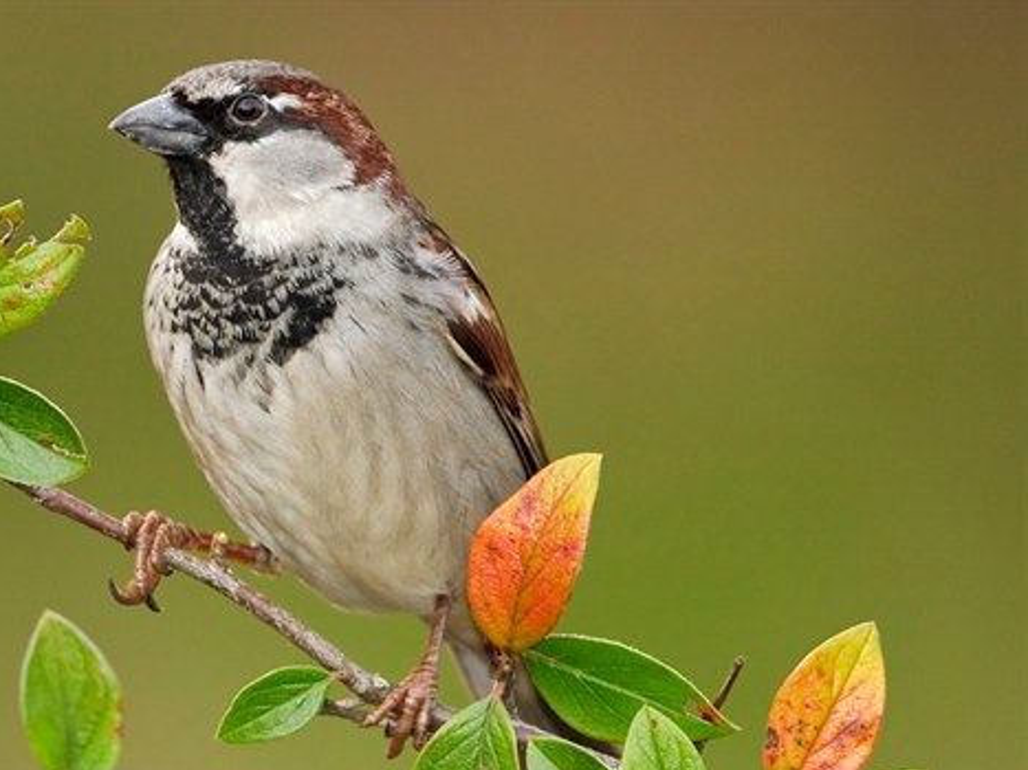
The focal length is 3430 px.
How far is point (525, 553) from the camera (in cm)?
41.8
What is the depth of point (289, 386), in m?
0.518
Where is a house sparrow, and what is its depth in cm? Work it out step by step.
Location: (335, 353)
Endpoints: (216, 69), (520, 716)
Apparent span = √((520 - 216)² + (716 - 69)²) = 715 px
Actual span ≈ 11.1 cm
Depth = focal length · actual span / apparent span = 3430 · 11.1 / 715 = 53.2 cm
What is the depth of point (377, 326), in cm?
52.4
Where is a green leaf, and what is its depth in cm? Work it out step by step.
Location: (617, 689)
Endpoints: (525, 658), (736, 727)
Apparent span = √((736 - 525)² + (727 - 658)²) = 222 px
Actual span ≈ 2.8 cm
Depth = focal length · actual span / apparent span = 3430 · 2.8 / 222 = 43.3 cm
